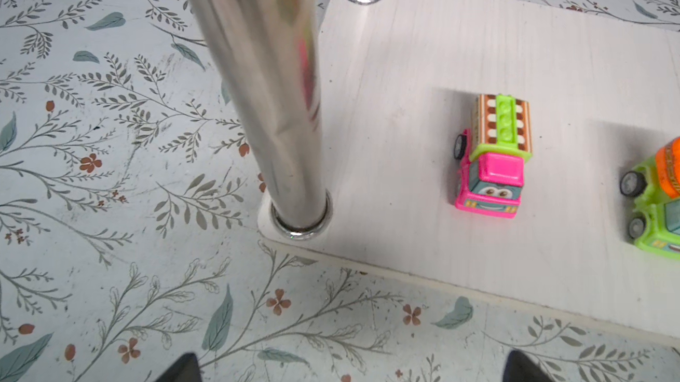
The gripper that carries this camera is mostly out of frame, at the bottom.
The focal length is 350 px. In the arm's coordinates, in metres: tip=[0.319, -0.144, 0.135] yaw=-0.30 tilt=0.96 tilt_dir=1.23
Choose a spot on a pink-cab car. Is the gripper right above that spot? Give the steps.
Pink-cab car: pixel (494, 143)
Spot straight below the gripper: (336, 376)
Error right in the image ~ 0.068 m
Error up in the image ~ 0.086 m
Image right, in the arm's axes = (cos(yaw), sin(yaw)) = (cos(-0.30), sin(-0.30)) = (0.955, -0.296)
Image up, in the arm's axes = (-sin(yaw), cos(yaw)) = (0.296, 0.955)
Move = error right * image right + error up * image up = 0.068 * (0.955, -0.296) + 0.086 * (0.296, 0.955) = (0.090, 0.062) m
Goal = tip + move = (0.319, -0.144) + (0.090, 0.062) = (0.409, -0.082) m
Length of the move = sqrt(0.090**2 + 0.062**2) = 0.109 m
Lined up (within 0.02 m)? 0.109 >= 0.02, so no
